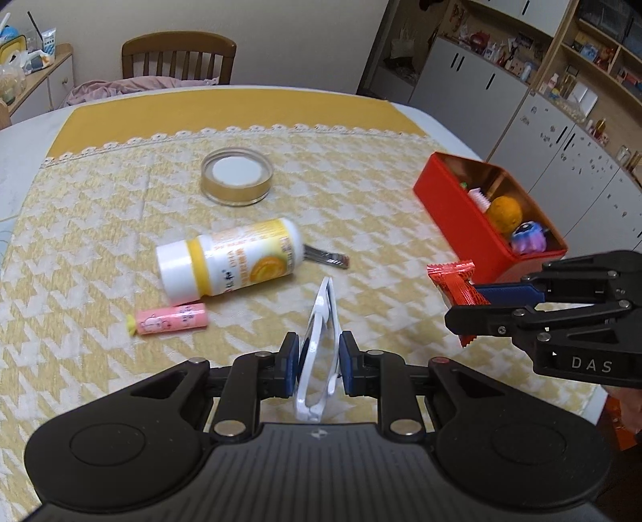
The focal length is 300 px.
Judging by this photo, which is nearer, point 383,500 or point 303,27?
point 383,500

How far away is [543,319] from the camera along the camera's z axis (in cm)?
11.1

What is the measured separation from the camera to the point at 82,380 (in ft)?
0.494

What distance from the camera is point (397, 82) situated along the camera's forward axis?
247.2 cm

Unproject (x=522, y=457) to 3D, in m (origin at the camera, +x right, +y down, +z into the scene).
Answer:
(0.040, 0.037, 0.040)

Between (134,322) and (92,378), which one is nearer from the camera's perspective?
(92,378)

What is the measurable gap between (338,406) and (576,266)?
0.192 m

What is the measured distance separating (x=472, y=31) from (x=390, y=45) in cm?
91.3

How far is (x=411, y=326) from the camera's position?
25.1 centimetres

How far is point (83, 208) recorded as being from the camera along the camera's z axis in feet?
0.774

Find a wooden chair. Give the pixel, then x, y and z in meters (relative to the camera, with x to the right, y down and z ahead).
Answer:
(179,56), at (-0.501, -0.759, 0.801)

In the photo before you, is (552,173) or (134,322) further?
(552,173)

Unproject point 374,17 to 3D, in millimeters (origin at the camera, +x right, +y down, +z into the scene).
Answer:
(253, -1128, 988)

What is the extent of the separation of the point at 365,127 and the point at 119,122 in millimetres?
409

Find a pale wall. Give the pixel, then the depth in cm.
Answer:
(280,37), 94.6 cm

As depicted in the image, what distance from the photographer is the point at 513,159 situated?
1.694 meters

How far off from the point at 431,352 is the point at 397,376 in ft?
0.567

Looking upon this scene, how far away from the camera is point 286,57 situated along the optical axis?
103.6 cm

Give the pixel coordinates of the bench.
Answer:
(24,136)

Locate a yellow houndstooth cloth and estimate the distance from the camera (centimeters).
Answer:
[100, 225], 23.1 centimeters

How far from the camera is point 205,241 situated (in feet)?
0.645
